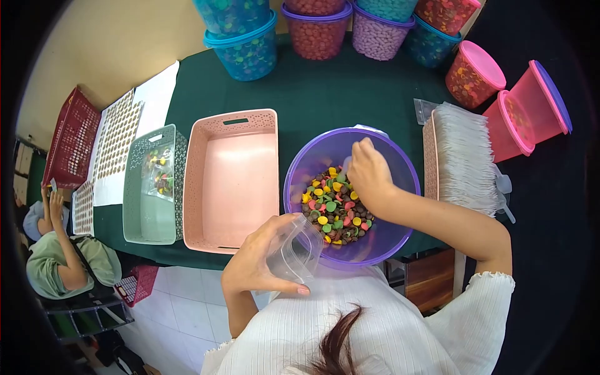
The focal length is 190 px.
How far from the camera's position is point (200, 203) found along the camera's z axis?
44.1 cm

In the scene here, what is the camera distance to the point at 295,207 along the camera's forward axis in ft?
1.254

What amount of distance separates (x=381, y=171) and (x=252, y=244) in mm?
186

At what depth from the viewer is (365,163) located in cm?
25.5

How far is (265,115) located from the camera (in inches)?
17.13

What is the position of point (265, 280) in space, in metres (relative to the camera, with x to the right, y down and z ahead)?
(-0.047, 0.119, 0.206)

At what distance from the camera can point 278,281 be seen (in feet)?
0.671

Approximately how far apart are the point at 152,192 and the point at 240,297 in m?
0.446

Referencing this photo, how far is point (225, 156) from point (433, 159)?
0.538 meters

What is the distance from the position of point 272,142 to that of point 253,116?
8.3 centimetres

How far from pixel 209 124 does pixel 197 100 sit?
0.182 metres

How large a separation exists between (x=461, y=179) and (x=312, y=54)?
1.810ft

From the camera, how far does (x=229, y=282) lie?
212 millimetres

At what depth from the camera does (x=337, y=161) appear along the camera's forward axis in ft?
1.441

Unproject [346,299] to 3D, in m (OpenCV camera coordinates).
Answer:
(0.056, 0.159, 0.218)

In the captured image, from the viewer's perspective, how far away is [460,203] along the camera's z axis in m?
0.327

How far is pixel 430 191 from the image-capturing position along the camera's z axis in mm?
404

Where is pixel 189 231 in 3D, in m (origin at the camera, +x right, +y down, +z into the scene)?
(-0.268, 0.116, 0.376)
